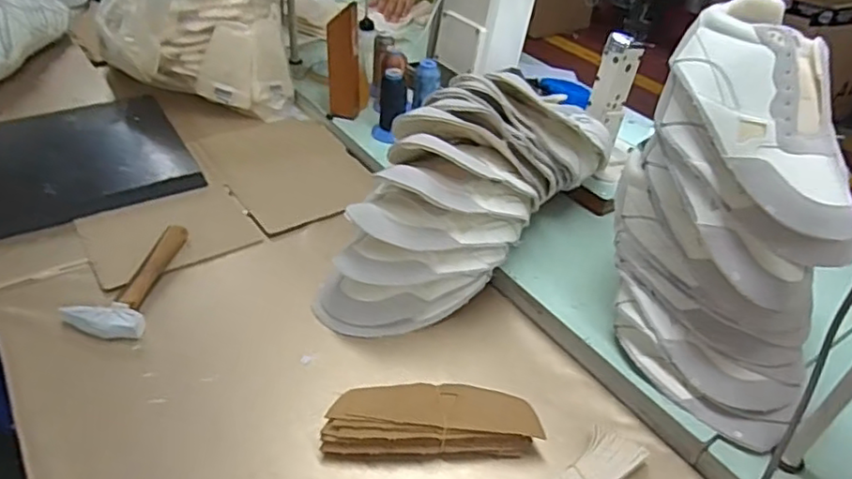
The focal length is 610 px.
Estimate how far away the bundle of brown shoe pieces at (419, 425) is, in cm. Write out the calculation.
Opposite edges: (320, 431), (544, 431)
True span across the line of sight ≈ 22.5 cm
Span in the image = 544 - 320 = 224 px
Depth = focal length × true span / span in the image = 610 × 22.5 / 224 = 61.3 cm
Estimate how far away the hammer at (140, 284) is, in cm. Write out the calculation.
Opposite edges: (64, 323), (187, 230)
True span across the line of sight ≈ 19.0 cm
Span in the image = √((187 - 64)² + (323 - 230)²) = 154 px
Depth = focal length × true span / span in the image = 610 × 19.0 / 154 = 75.3 cm
